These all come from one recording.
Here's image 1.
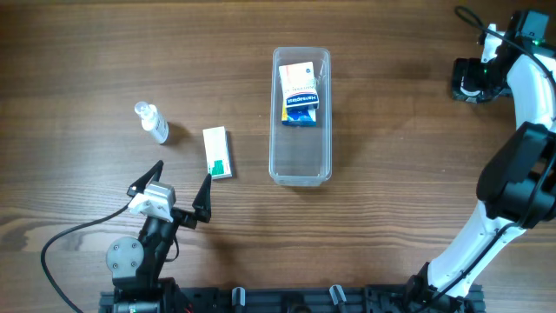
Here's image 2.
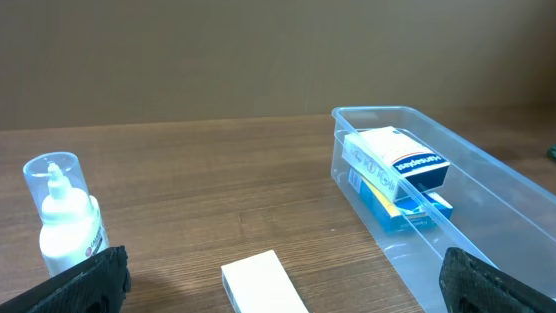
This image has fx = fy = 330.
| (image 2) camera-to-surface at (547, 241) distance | 29 centimetres. |
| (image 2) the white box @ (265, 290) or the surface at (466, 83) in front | The white box @ (265, 290). |
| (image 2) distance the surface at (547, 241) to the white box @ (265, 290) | 26 centimetres. |
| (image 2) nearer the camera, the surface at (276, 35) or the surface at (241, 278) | The surface at (241, 278). |
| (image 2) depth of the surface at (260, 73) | 59 centimetres. |
